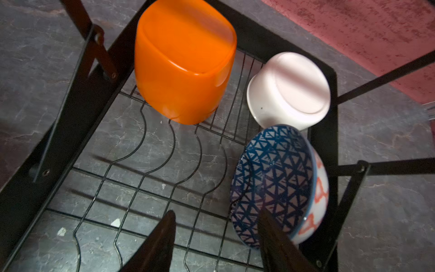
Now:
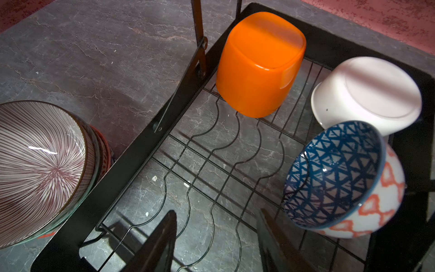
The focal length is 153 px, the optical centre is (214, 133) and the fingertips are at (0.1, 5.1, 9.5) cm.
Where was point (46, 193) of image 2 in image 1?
out of view
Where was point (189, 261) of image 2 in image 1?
out of view
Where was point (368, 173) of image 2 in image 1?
[298, 170]
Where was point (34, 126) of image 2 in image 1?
out of view
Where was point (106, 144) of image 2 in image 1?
out of view
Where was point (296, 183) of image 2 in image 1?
[240, 187]
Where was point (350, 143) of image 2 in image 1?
[283, 142]
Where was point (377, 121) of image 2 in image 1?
[302, 118]
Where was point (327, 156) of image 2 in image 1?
[265, 154]
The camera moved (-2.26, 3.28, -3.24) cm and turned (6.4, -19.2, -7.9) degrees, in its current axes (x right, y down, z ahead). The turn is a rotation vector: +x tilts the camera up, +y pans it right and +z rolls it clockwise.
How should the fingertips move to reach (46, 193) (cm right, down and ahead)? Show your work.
In image 1: out of view, so can't triangulate
Depth ≈ 15.8 cm
Right of the camera ≈ -17.5 cm
Down from the camera ≈ 5.9 cm
From the fingertips = (right, down, depth) - fingertips = (-17.5, 5.9, 15.8) - (0.1, 5.1, 9.5) = (-17.6, 0.8, 6.3) cm
Between the fingers? no
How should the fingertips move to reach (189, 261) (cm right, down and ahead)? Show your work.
In image 1: out of view, so can't triangulate
Depth ≈ 18.5 cm
Right of the camera ≈ -3.0 cm
Down from the camera ≈ 14.5 cm
From the fingertips = (right, down, depth) - fingertips = (-3.0, 14.5, 18.5) - (0.1, 5.1, 9.5) = (-3.1, 9.4, 9.0) cm
Between the fingers? no
